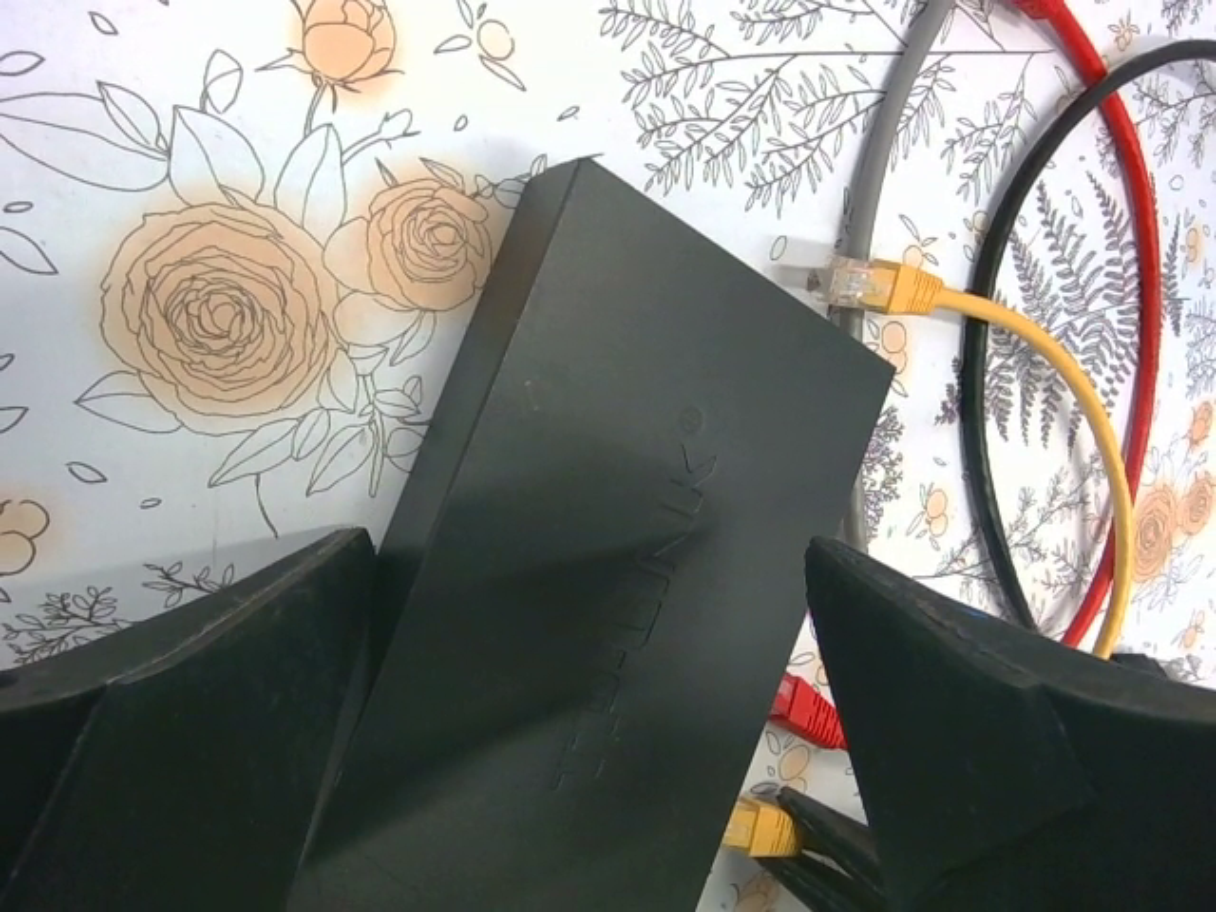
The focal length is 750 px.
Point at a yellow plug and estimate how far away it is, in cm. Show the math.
Location: (762, 831)
Edges: (758, 856), (774, 805)
Span in pixels = √((774 − 758)² + (856 − 805)²) = 53 px
Real span ≈ 1.4 cm
Distance = focal length × real span / span in pixels = 750 × 1.4 / 53 = 19.8 cm
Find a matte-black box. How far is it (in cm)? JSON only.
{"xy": [652, 426], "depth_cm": 14.5}
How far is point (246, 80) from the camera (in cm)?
13.0
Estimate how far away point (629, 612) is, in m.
0.15
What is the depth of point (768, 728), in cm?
22.0
